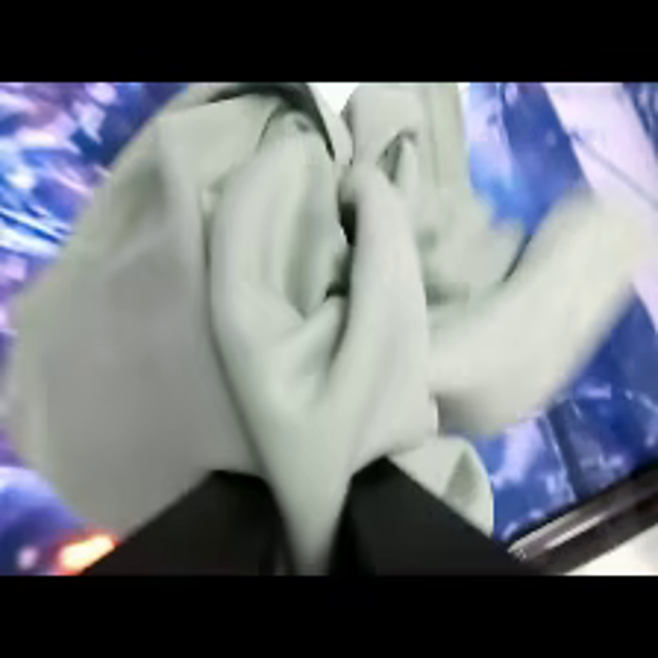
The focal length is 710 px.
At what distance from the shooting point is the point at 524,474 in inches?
15.13

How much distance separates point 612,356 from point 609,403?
26mm

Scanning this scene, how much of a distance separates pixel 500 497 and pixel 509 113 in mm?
206

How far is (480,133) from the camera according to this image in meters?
0.37

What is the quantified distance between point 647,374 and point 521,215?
0.12 meters

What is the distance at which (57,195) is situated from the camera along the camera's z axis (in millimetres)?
336

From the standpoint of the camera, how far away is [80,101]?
339mm

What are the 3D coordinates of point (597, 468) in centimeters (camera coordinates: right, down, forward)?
(16.1, 7.1, 39.1)

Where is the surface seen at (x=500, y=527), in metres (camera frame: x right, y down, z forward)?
(0.105, 0.101, 0.383)

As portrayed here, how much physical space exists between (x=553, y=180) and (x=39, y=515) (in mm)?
313

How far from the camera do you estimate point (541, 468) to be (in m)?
0.39

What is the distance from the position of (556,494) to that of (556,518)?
0.01 meters

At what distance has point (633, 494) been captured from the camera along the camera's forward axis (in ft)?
1.29

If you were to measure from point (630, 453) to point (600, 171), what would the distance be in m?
0.16

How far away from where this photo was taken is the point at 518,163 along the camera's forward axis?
1.228ft

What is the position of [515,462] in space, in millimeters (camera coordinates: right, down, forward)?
(113, 66, 383)

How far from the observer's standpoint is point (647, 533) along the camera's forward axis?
0.40 meters

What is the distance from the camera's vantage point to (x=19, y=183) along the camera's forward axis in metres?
0.33
